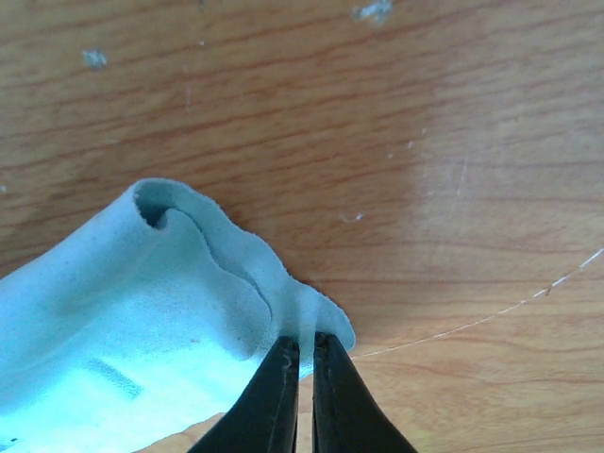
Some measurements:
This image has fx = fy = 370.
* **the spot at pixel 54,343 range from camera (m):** 0.087
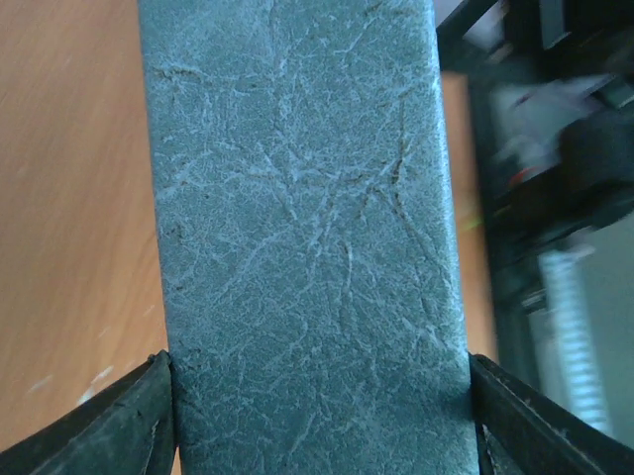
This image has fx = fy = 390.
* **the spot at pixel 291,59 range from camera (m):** 0.080
